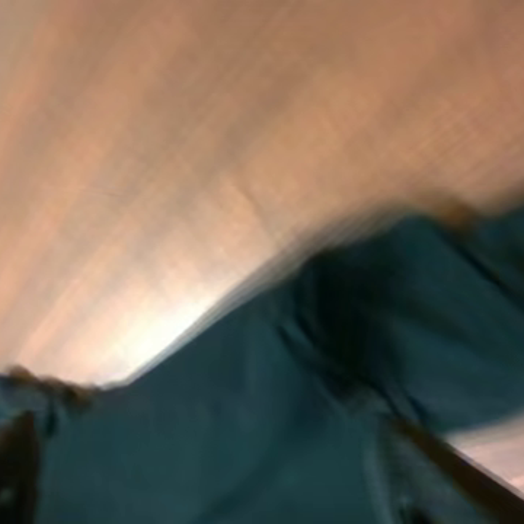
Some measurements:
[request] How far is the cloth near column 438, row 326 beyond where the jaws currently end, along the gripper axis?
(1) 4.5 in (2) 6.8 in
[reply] 1
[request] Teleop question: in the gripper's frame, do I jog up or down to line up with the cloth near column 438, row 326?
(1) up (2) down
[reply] 2
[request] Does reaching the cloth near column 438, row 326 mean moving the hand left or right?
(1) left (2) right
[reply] 2
